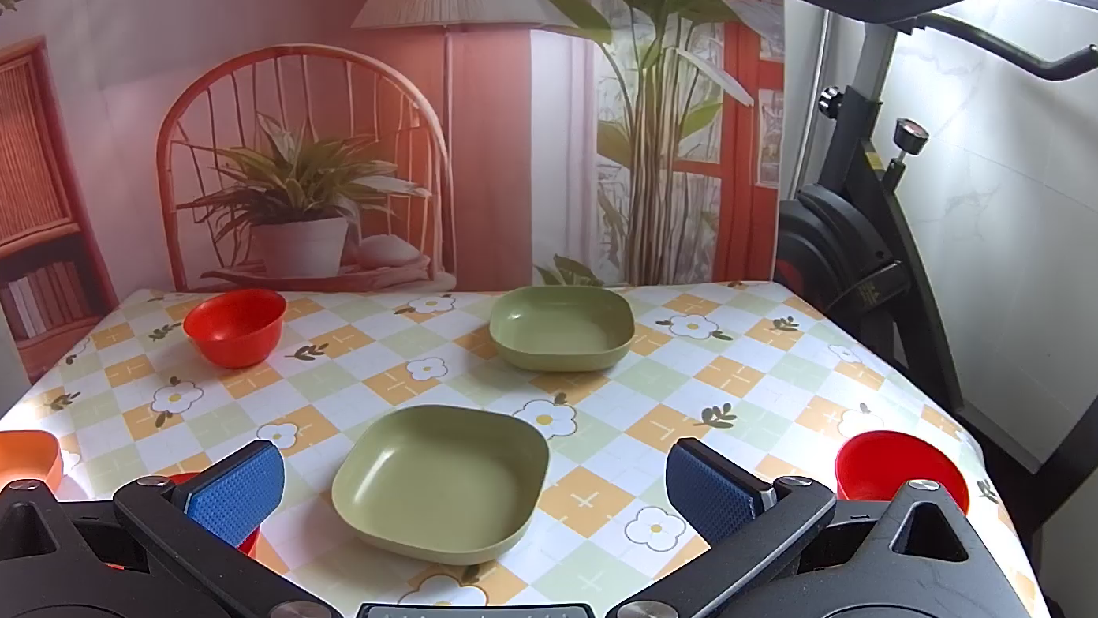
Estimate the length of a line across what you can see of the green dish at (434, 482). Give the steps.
Physical size ≈ 14.6 cm
Opposite edges: (345, 460), (536, 503)
Apparent size = √((536 − 345)² + (503 − 460)²) = 196 px
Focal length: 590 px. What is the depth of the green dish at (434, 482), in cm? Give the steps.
Distance from the camera = focal length × physical size ÷ apparent size = 590 × 14.6 ÷ 196 = 43.9 cm
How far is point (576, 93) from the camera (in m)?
0.760
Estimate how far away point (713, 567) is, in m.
0.066
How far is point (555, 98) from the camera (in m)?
0.761
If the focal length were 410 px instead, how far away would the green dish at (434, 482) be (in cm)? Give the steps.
Distance from the camera = focal length × physical size ÷ apparent size = 410 × 14.6 ÷ 196 = 30.5 cm
